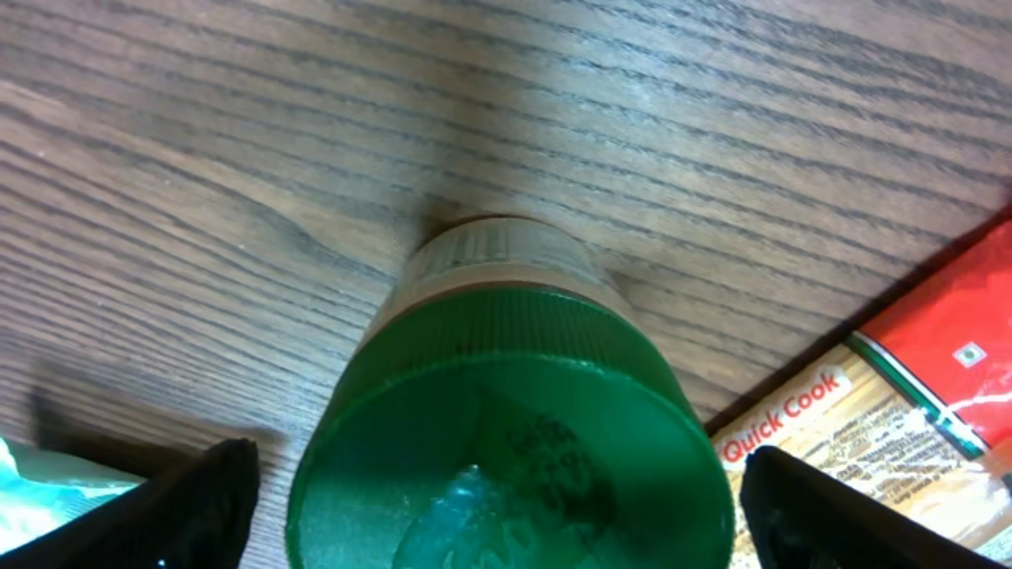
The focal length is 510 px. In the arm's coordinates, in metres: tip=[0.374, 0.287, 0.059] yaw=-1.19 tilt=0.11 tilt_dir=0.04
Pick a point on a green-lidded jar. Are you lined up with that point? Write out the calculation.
Green-lidded jar: pixel (511, 451)
Going straight down, the gripper lands at: (500, 470)
Gap right in the image ~ 0.001 m
Gap up in the image ~ 0.018 m
Image right, in the arm's axes = (cos(yaw), sin(yaw)) = (cos(-1.19), sin(-1.19)) = (0.372, -0.928)
Image up, in the arm's axes = (-sin(yaw), cos(yaw)) = (0.928, 0.372)
Move = gap right * image right + gap up * image up = 0.001 * (0.372, -0.928) + 0.018 * (0.928, 0.372) = (0.017, 0.006) m
Goal = tip + move = (0.374, 0.287) + (0.017, 0.006) = (0.391, 0.293) m
Length of the move = sqrt(0.017**2 + 0.006**2) = 0.018 m
Lined up (within 0.02 m)? 0.018 < 0.02, so yes
